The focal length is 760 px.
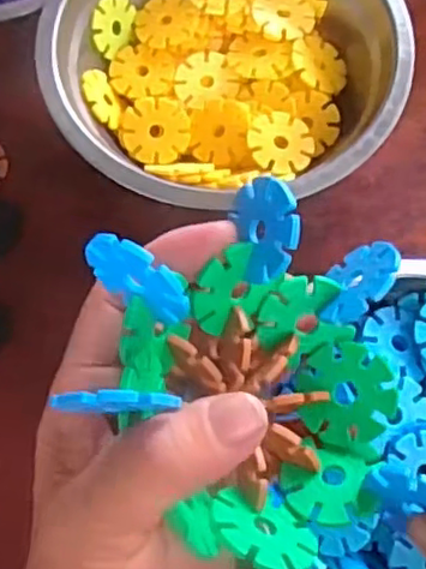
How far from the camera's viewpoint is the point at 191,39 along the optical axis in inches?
14.81

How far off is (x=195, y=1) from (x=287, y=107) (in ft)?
0.238

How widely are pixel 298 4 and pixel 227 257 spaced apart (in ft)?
0.664

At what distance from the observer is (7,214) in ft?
1.185

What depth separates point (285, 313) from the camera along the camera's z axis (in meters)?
0.242

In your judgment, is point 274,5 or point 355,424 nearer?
point 355,424

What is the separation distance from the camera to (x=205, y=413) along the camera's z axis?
0.187 m

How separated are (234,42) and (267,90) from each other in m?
0.034

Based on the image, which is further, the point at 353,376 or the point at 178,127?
the point at 178,127

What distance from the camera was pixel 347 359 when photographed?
243mm

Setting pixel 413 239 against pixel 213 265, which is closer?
pixel 213 265

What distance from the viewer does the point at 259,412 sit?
0.187 meters

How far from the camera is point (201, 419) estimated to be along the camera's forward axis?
186 mm

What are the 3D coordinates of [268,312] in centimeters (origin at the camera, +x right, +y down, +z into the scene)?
(1.8, 0.9, 24.2)

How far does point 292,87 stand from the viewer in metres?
0.360

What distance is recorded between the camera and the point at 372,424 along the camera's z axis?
9.30 inches

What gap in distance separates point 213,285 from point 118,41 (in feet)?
0.643

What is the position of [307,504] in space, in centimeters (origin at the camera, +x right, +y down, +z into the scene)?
(2.8, 6.6, 22.7)

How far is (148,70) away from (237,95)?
0.153 feet

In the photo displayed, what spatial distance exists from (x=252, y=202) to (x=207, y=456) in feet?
0.271

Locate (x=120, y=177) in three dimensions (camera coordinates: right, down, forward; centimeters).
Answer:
(-3.9, -4.6, 32.3)
